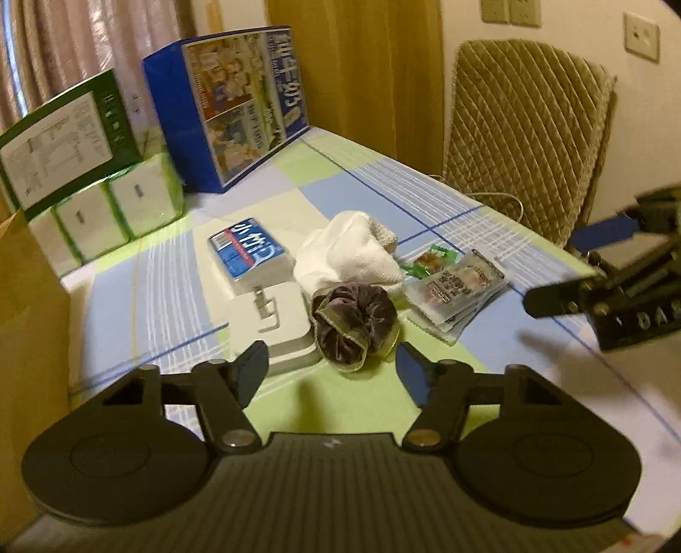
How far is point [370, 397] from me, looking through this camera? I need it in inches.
7.2 in
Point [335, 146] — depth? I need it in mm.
506 mm
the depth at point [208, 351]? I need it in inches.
8.8 in
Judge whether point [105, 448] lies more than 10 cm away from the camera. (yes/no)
No
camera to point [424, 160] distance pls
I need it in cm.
89.4 cm
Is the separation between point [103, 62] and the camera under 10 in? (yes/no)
No
